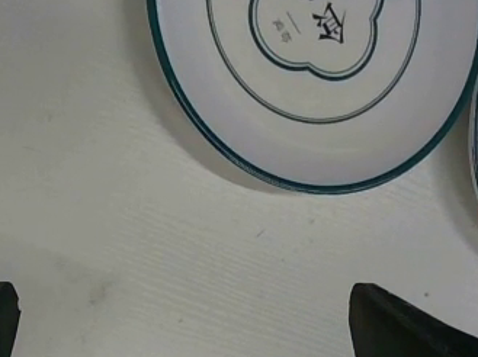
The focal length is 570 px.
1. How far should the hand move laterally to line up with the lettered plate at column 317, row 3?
right by 5.8 centimeters
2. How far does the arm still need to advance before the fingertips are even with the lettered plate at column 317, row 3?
18.3 centimeters
